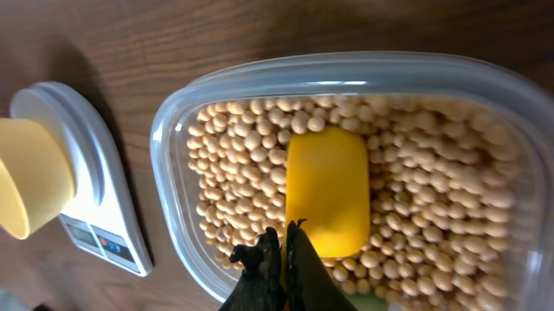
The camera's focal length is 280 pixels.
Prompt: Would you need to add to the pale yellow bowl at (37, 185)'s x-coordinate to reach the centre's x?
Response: yes

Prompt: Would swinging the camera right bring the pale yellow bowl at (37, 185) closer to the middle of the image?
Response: no

